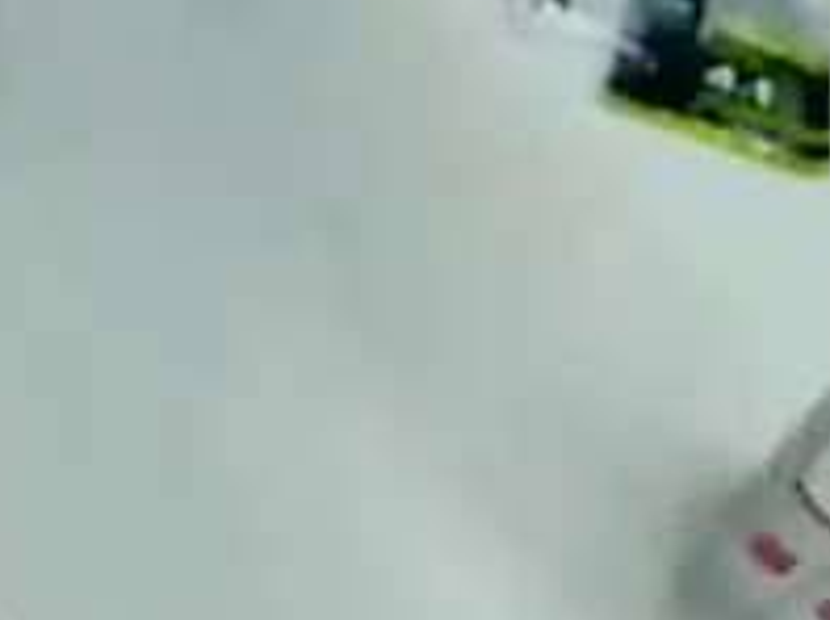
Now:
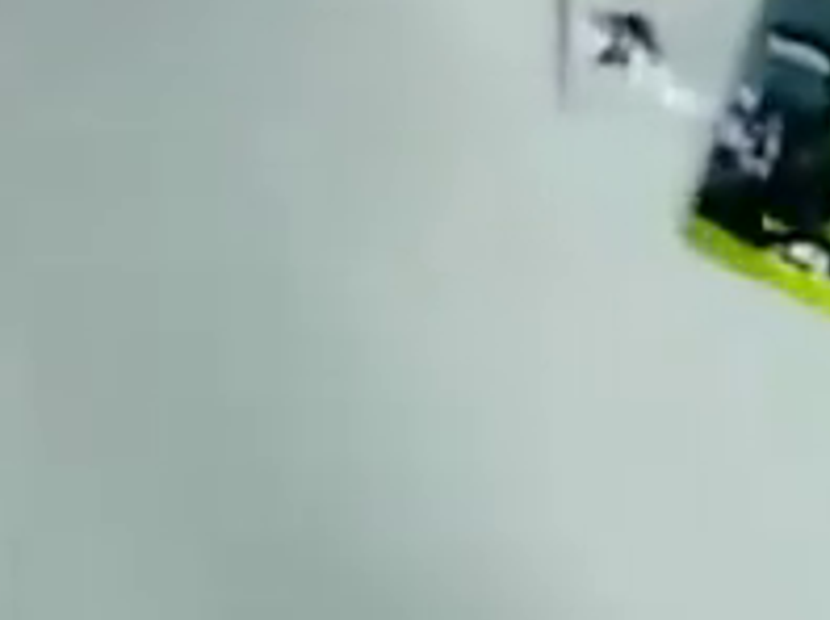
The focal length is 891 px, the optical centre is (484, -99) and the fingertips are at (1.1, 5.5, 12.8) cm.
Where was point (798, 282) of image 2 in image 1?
[691, 128]
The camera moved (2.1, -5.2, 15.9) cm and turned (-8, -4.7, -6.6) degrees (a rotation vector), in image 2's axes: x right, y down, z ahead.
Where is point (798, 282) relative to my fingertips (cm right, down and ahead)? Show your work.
Match in image 1: (691, 128)
Lens distortion: too large to triangulate
Depth by eye ≈ 23.4 cm
Right of the camera ≈ 9.3 cm
Down from the camera ≈ 11.3 cm
Offset = (right, down, depth) - fingertips = (9.3, 11.3, 23.4) - (1.1, 5.5, 12.8) = (8.2, 5.8, 10.6) cm
Between the fingers? no
